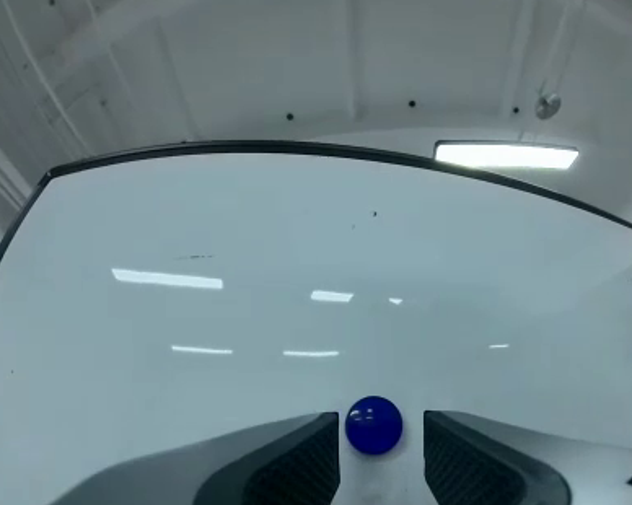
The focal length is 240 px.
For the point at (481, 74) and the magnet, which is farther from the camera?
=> That's the point at (481, 74).
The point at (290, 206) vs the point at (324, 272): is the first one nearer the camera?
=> Nope.
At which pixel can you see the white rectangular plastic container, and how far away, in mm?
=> I can't tell, because I don't see any white rectangular plastic container.
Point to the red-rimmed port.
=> The camera can't see the red-rimmed port from here.
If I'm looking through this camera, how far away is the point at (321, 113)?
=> 2110mm.
